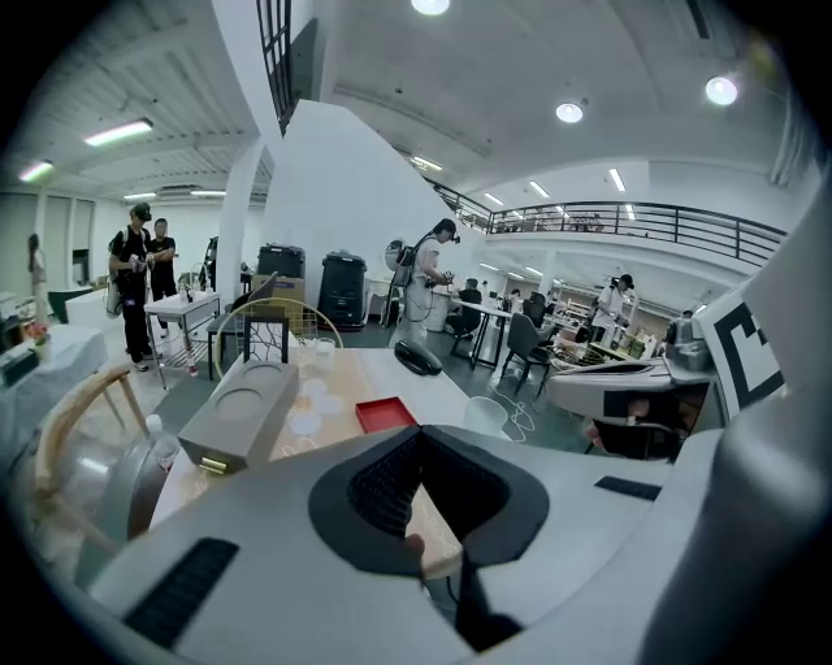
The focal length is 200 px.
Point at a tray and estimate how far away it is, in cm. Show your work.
Pixel: (385, 414)
Edge pixels: (358, 419), (408, 409)
Apparent span = √((408 − 358)² + (419 − 409)²) = 51 px
Real span ≈ 10.7 cm
Depth = focal length × real span ÷ apparent span = 200 × 10.7 ÷ 51 = 42.0 cm
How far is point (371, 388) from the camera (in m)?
0.473
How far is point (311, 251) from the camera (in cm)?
250.4
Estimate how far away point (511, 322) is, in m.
1.933
